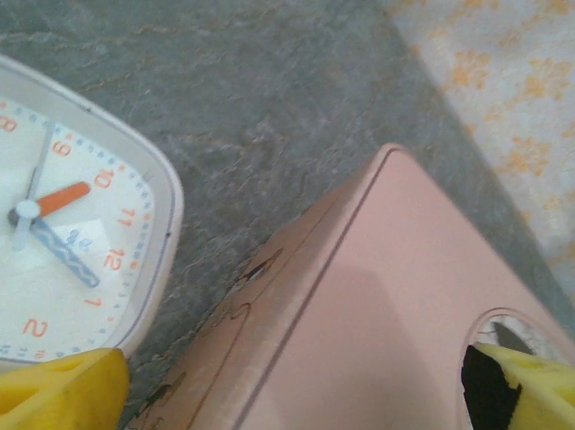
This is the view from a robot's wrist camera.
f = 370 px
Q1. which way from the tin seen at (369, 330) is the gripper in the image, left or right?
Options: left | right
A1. left

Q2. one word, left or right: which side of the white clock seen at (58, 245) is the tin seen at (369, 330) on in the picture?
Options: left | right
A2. right

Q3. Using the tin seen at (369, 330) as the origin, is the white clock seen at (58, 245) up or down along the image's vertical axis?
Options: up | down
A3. up

